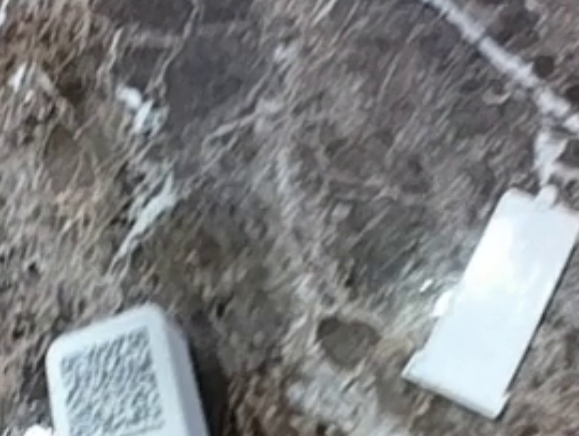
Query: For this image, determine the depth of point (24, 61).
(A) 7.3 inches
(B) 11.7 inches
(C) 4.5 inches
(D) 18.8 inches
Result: (B) 11.7 inches
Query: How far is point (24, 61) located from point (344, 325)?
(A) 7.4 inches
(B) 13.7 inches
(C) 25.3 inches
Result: (A) 7.4 inches
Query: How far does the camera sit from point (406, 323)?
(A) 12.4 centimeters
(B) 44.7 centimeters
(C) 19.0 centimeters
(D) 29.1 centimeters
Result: (C) 19.0 centimeters
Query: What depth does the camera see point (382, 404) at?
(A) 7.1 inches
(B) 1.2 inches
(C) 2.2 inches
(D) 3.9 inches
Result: (A) 7.1 inches
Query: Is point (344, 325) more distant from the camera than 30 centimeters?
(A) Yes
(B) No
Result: (B) No
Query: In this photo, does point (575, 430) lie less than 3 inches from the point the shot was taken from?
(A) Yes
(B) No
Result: (B) No
